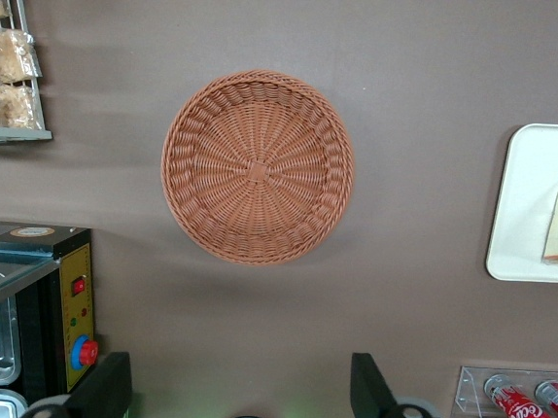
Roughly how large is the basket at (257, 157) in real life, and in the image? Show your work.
True span ≈ 29.3 cm
Edges: (257, 70), (257, 264)
Apparent span = 264 − 70 = 194 px
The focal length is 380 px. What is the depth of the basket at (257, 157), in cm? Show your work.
Distance = focal length × true span / apparent span = 380 × 29.3 / 194 = 57.4 cm
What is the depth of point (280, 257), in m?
0.61
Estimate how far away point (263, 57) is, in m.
0.58
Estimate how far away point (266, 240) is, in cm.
63.3
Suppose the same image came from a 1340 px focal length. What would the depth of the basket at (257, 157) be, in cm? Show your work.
Distance = focal length × true span / apparent span = 1340 × 29.3 / 194 = 202.4 cm
